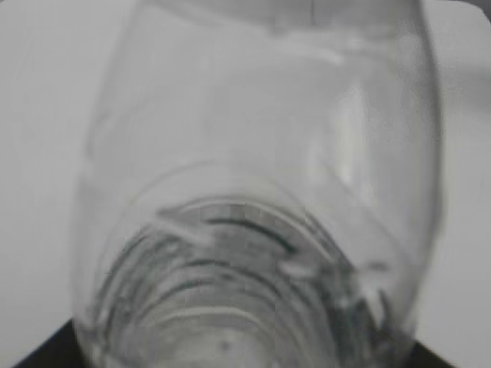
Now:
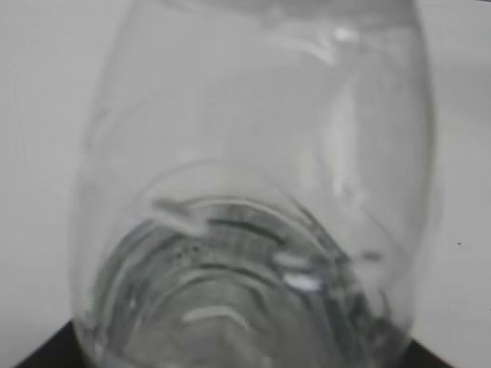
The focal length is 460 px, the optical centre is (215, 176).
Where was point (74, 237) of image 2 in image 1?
[49, 222]
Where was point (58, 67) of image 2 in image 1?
[33, 81]
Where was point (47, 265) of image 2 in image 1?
[27, 243]
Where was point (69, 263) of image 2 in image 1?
[45, 241]
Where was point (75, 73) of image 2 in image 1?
[48, 86]
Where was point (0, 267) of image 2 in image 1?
out of view
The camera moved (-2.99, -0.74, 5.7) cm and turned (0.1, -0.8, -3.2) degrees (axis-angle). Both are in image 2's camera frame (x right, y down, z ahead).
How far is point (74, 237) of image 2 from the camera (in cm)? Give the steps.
In image 1: (49, 222)
Lens distortion: small
With the camera's turn undone = (49, 222) rotated by (-0.1, 0.8, 3.2) degrees = (54, 213)
Disparity in y = 213 − 237 = -24 px
Pixels from centre = 213 − 176 = 37 px
Depth = (focal length × move down − pixels from centre × move ahead) / disparity = (460 × (-0.74) − 37 × 5.7) / (-24) = (-340.4 − 210.9) / (-24) = -551.3 / (-24) = 23.0 cm
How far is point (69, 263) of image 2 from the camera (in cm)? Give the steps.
In image 1: (45, 241)
Lens distortion: small
With the camera's turn undone = (45, 241) rotated by (-0.1, 0.8, 3.2) degrees = (49, 232)
Disparity in y = 232 − 263 = -31 px
Pixels from centre = 232 − 176 = 56 px
Depth = (focal length × move down − pixels from centre × move ahead) / disparity = (460 × (-0.74) − 56 × 5.7) / (-31) = (-340.4 − 319.2) / (-31) = -659.6 / (-31) = 21.3 cm
